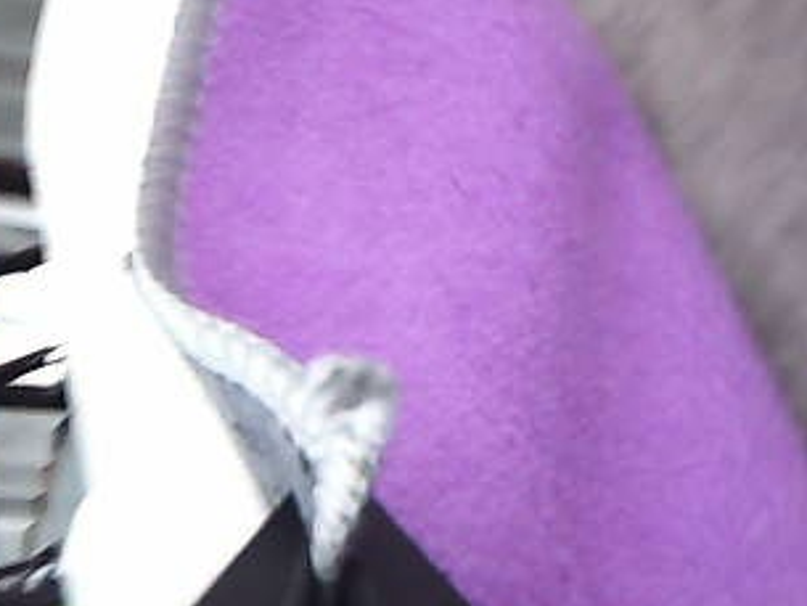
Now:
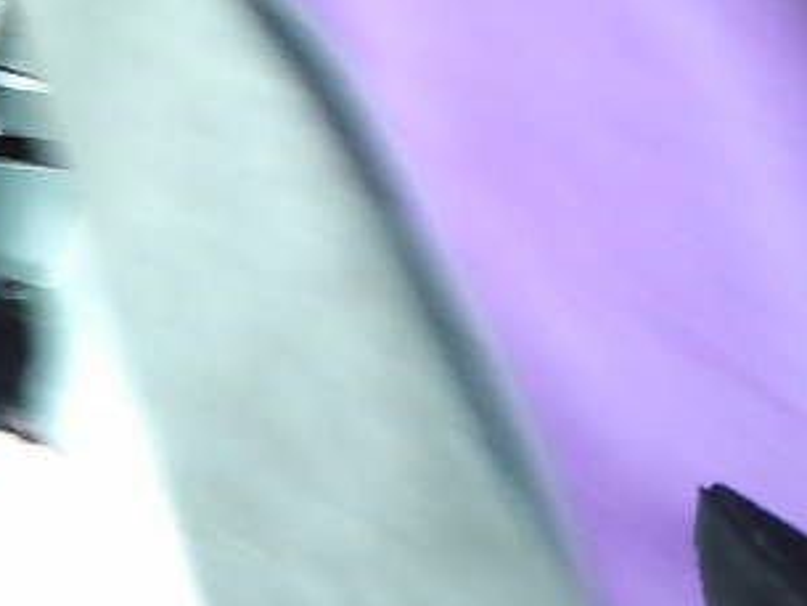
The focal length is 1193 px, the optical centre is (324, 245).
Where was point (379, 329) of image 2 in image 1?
out of view
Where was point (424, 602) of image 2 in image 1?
out of view
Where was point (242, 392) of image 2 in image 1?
out of view
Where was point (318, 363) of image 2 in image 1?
out of view
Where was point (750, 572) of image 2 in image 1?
on the gripper
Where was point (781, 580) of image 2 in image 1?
on the gripper
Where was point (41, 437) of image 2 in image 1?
out of view
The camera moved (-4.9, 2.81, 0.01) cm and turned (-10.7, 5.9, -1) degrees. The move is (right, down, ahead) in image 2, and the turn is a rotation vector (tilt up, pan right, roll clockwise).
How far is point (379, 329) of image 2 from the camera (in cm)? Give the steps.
In image 1: out of view, so can't triangulate
Depth by eye ≈ 30.7 cm
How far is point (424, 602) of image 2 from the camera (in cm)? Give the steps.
In image 1: out of view, so can't triangulate
Depth by eye ≈ 28.5 cm
